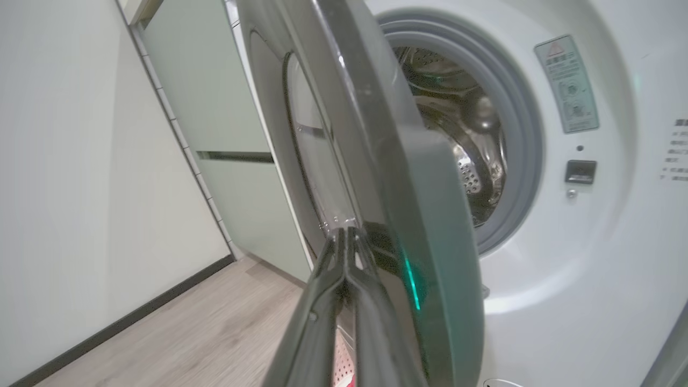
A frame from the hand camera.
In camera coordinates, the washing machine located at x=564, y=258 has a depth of 27.6 centimetres.
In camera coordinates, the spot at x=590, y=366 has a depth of 30.7 centimetres.
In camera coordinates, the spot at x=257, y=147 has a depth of 62.5 centimetres.
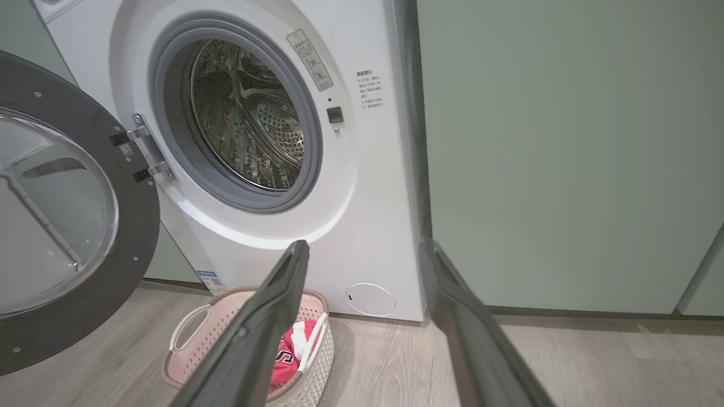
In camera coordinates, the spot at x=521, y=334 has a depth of 59.4 centimetres.
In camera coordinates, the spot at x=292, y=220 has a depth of 57.7 centimetres.
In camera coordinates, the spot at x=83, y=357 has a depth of 76.6 centimetres.
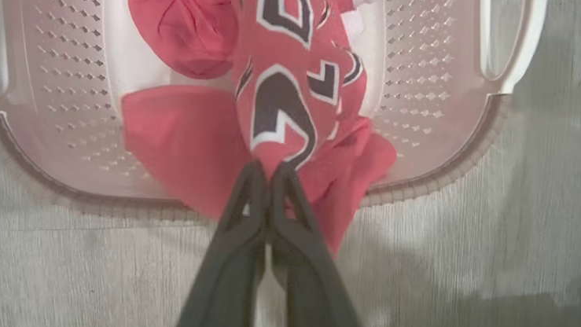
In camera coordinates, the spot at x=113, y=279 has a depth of 36.9 centimetres.
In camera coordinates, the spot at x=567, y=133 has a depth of 42.9 centimetres.
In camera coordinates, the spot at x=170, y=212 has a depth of 21.7 centimetres.
